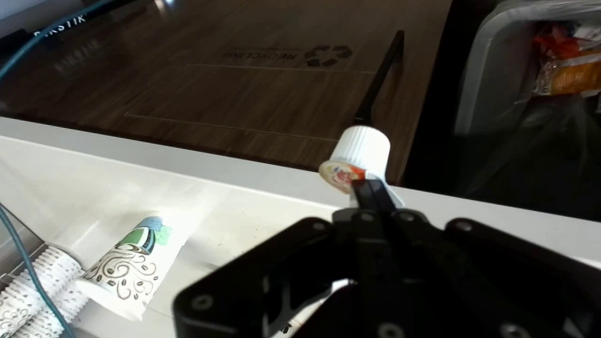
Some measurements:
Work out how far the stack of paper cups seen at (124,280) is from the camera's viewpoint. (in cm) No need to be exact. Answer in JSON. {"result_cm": 38}
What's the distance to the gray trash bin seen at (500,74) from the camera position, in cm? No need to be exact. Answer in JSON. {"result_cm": 52}
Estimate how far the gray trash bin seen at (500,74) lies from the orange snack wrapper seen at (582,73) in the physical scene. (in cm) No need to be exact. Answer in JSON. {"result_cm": 19}
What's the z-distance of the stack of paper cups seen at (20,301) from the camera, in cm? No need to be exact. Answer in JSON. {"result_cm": 71}
